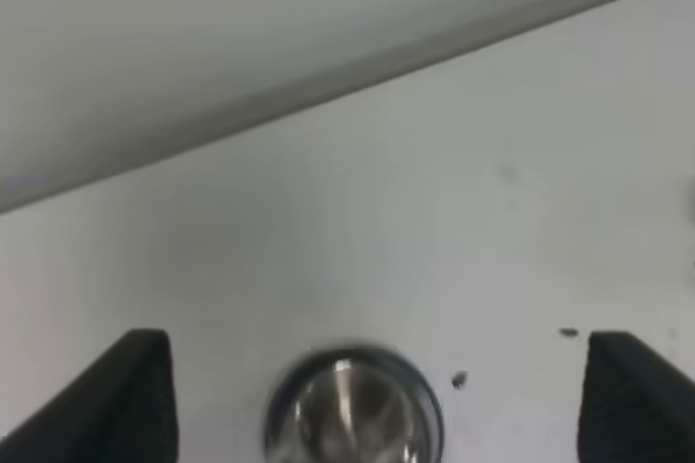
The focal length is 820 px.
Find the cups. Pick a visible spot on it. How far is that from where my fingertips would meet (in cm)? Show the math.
Where the fingertips would meet: pixel (384, 359), depth ≈ 12.4 cm
Cups: pixel (350, 422), depth ≈ 43.0 cm
Forward = object depth − fingertip depth = 43.0 − 12.4 = 30.6 cm
Right of the fingertips ≈ -0.9 cm
Down from the fingertips ≈ 10.7 cm
Straight-line distance = √(forward² + right² + down²) = √(30.6² + (-0.9)² + 10.7²) = 32.4 cm
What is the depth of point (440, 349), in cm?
46.1
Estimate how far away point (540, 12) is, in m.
0.678
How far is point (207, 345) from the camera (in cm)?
45.4
